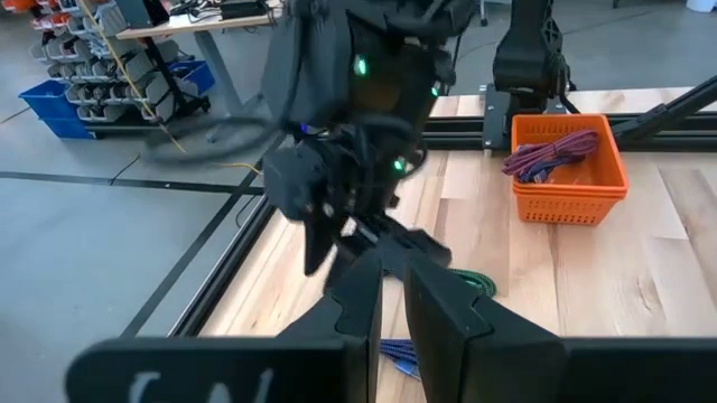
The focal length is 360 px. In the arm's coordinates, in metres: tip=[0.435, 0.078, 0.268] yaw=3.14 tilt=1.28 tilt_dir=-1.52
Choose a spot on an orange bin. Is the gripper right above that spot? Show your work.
Orange bin: pixel (578, 195)
Spot straight below the gripper: below the image
Offset right in the image: about 0.197 m
Offset up in the image: about 0.246 m
Image right, in the arm's axes = (cos(yaw), sin(yaw)) = (cos(3.14), sin(3.14)) = (-1.000, 0.002)
Image up, in the arm's axes = (-sin(yaw), cos(yaw)) = (-0.002, -1.000)
Move = offset right * image right + offset up * image up = 0.197 * (-1.000, 0.002) + 0.246 * (-0.002, -1.000) = (-0.197, -0.246) m
New position = tip + move = (0.435, 0.078) + (-0.197, -0.246) = (0.238, -0.168) m
Length of the move = sqrt((-0.197)^2 + (-0.246)^2) = 0.315 m
Lined up (within 0.02 m)? 0.315 >= 0.02, so no
